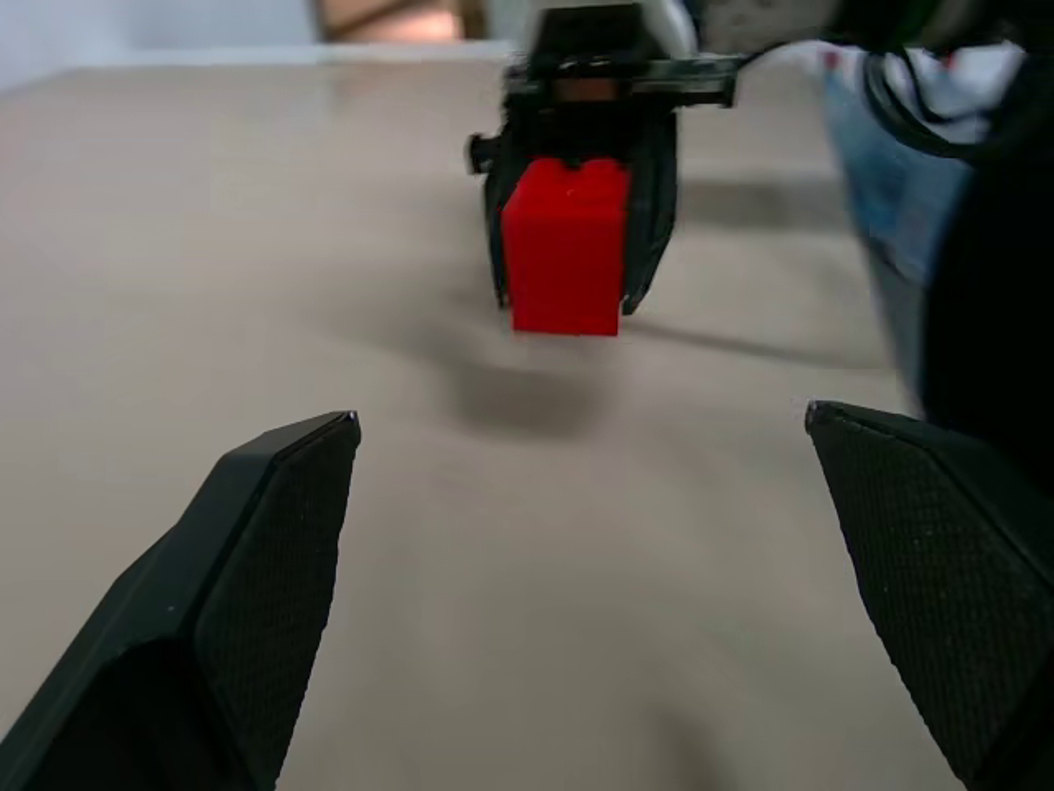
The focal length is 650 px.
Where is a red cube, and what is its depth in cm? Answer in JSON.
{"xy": [564, 246], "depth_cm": 18.4}
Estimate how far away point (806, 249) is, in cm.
30.3
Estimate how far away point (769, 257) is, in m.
0.297
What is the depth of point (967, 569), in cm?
6.6
